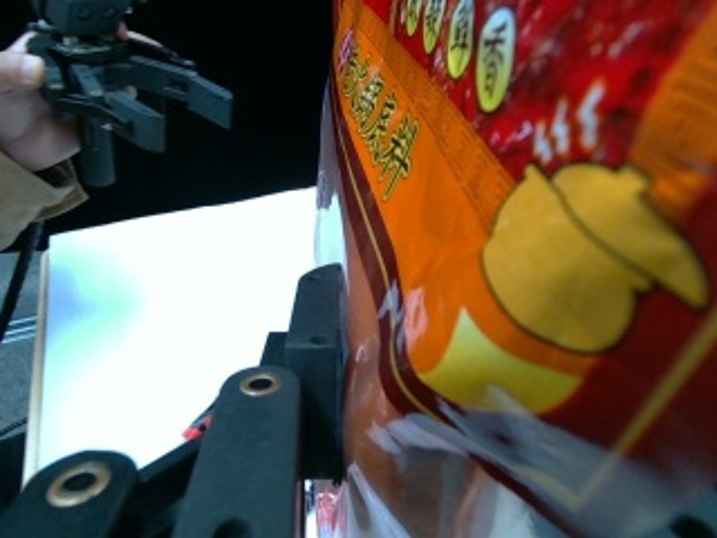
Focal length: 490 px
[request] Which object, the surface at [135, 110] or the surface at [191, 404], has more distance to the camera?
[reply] the surface at [191, 404]
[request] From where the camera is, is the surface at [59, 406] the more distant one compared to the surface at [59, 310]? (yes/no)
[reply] no
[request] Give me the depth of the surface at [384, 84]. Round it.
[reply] 0.08 metres
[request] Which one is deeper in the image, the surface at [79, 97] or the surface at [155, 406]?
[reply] the surface at [155, 406]
